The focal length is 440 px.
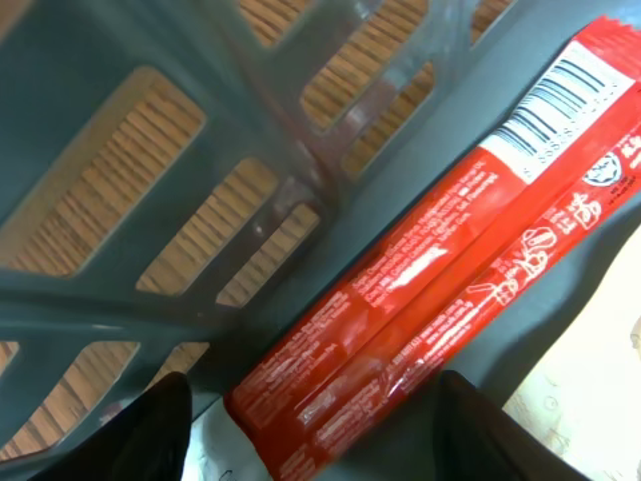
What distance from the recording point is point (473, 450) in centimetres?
7.3

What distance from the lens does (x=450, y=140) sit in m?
0.102

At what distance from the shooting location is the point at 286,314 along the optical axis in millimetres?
106

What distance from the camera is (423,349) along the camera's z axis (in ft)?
0.308

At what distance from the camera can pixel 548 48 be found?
100 millimetres

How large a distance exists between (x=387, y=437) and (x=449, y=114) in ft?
0.250

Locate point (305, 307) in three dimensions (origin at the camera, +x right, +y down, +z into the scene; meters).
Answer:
(-0.004, 0.016, 0.105)

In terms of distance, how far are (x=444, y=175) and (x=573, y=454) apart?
0.209ft

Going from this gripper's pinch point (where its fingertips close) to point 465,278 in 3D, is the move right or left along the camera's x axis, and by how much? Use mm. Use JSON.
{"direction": "right", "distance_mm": 35}

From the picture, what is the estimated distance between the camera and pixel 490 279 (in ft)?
0.305

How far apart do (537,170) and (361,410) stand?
6.4cm

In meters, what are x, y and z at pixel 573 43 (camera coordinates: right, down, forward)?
(0.057, -0.044, 0.098)

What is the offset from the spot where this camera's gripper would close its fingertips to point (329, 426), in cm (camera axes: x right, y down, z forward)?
(0.6, 0.7, 0.0)

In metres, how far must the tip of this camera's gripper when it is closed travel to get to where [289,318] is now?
0.019

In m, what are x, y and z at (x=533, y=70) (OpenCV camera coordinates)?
(0.049, -0.039, 0.100)

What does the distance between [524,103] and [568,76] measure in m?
0.011

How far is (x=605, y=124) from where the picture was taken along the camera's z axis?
9.3cm

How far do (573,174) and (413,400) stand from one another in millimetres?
60

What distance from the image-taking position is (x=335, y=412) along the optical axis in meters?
0.095

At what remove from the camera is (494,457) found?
6.5 cm

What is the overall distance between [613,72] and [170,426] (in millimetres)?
116
